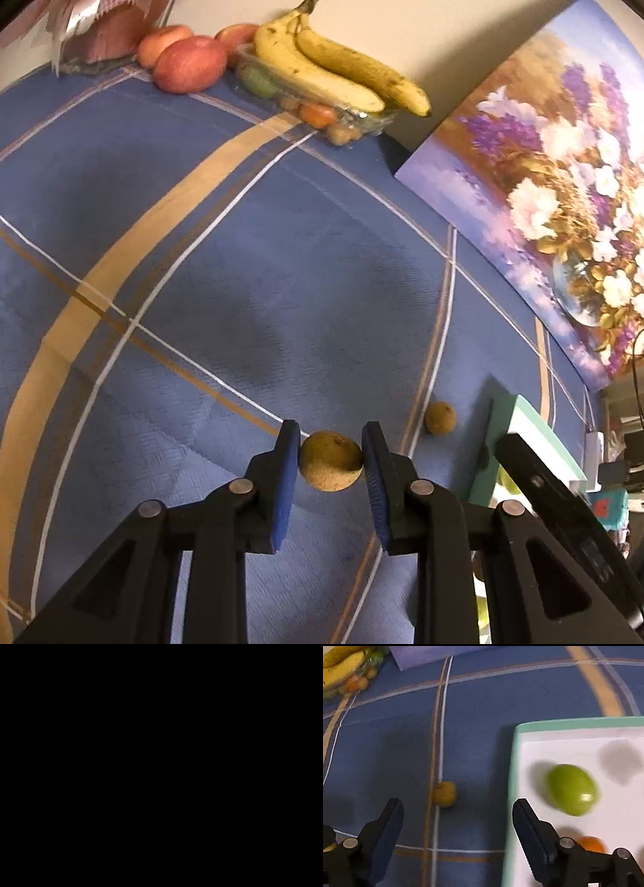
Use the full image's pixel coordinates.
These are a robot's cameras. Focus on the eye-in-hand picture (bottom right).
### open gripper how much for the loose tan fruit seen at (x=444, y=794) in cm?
2.2

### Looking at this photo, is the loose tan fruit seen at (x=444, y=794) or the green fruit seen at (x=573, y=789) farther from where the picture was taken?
loose tan fruit

